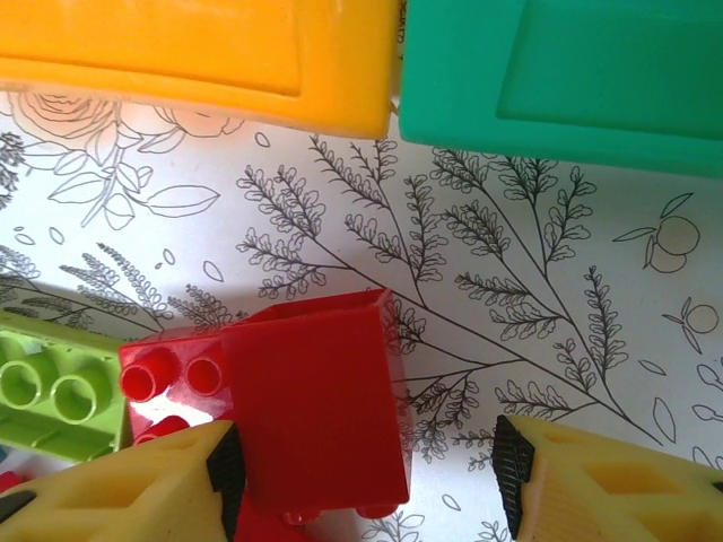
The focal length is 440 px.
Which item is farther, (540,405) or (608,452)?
(540,405)

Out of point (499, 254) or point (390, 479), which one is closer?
point (390, 479)

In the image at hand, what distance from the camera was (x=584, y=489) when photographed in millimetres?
61

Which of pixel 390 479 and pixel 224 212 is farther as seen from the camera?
pixel 224 212

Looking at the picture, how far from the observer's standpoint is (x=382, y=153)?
10.9 centimetres

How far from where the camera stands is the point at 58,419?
0.392 ft

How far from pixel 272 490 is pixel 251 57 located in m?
0.08

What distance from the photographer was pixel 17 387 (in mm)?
117

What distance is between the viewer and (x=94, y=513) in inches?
2.28

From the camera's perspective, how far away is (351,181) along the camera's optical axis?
0.11 m

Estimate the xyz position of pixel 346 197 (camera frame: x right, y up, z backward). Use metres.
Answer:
(-0.005, 0.019, -0.111)

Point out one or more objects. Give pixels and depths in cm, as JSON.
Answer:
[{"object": "lime brick", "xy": [57, 395], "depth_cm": 11.3}]

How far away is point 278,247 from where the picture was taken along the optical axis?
0.12 m

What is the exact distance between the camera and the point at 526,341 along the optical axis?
4.25 inches

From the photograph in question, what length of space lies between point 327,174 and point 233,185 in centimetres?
2.5

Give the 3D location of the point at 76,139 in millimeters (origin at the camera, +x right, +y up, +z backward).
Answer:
(-80, 36, -120)

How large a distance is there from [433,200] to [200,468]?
7.6 centimetres

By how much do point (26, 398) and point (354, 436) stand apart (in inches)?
3.75
